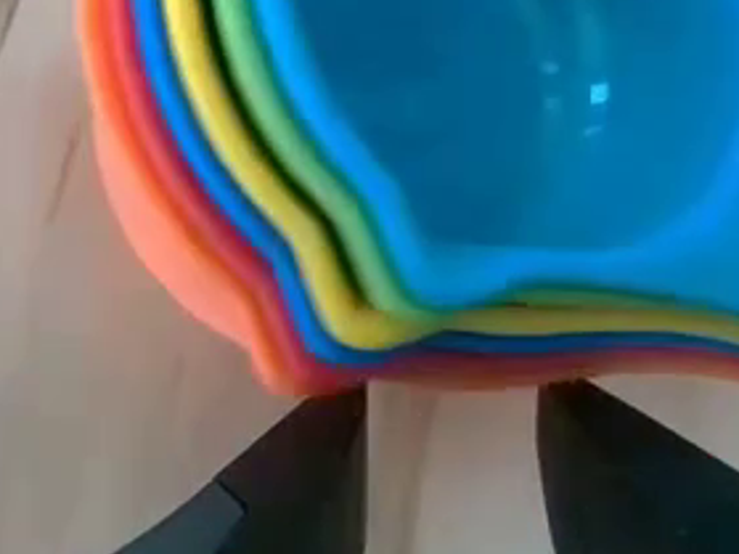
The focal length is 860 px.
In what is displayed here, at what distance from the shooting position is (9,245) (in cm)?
13.1

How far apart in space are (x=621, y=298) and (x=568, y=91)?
4.2cm

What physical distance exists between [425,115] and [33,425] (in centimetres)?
7.4

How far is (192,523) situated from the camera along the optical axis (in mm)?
67

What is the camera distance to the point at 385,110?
4.72 inches

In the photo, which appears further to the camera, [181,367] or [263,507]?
[181,367]

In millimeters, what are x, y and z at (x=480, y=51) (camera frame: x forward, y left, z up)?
(123, -16, 32)

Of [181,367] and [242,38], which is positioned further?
[181,367]

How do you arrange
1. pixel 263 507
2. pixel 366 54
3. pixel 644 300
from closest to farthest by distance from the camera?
pixel 263 507, pixel 644 300, pixel 366 54

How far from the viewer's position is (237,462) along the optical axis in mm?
79

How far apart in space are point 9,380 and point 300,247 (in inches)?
2.55

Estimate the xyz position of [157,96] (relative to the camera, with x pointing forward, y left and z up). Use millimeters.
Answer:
(89, 22, 19)

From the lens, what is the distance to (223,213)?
0.090m

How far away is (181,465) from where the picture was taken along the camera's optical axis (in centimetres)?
13.5

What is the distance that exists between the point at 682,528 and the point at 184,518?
0.039 m

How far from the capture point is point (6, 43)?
0.444ft

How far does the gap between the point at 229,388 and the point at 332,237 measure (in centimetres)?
6.0

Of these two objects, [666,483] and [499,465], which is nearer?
[666,483]

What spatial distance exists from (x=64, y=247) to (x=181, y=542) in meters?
0.081

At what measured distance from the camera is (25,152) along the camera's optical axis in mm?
134

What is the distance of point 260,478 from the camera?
7.5 cm

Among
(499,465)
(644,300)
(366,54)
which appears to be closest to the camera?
(644,300)

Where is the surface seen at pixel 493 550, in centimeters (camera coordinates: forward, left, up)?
(15.0, -2.2, -4.8)
